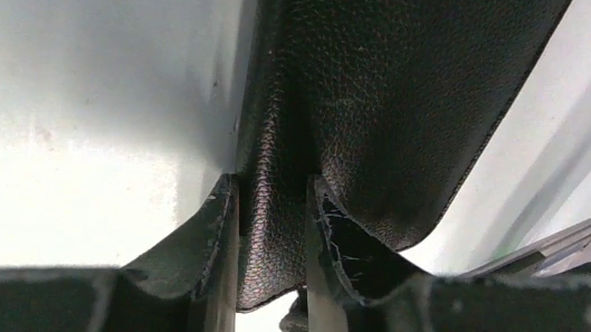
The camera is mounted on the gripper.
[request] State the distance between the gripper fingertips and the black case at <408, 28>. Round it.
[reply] 6 centimeters
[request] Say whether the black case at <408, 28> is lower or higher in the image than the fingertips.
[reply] higher
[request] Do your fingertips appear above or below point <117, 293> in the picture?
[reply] above
